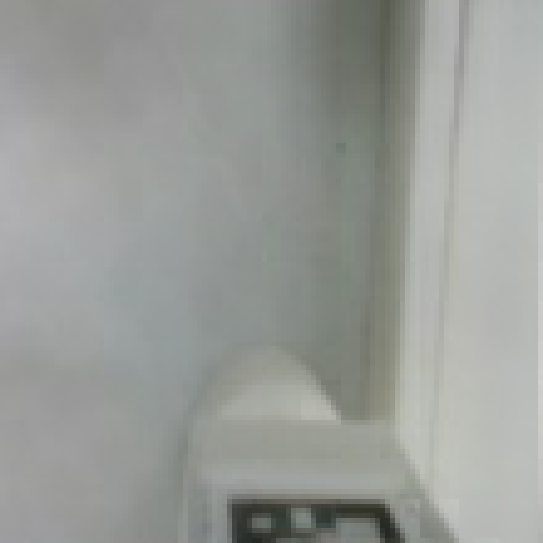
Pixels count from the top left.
Quick one: depth of the spot at pixel (357, 165)?
(1) 6.1 inches
(2) 11.1 inches
(3) 3.4 inches
(4) 20.1 inches
(1)
From this vantage point, how far off is the spot at pixel (535, 96)?
(1) 3.3 inches
(2) 8.1 inches
(3) 5.2 inches
(3)
how far away is the spot at pixel (86, 278) from the camera in this shot
(1) 11.8 inches
(2) 3.1 inches
(3) 6.0 inches
(4) 23.2 inches
(3)
Looking at this photo, what's the depth of the spot at pixel (135, 214)?
(1) 6.0 inches
(2) 12.4 inches
(1)
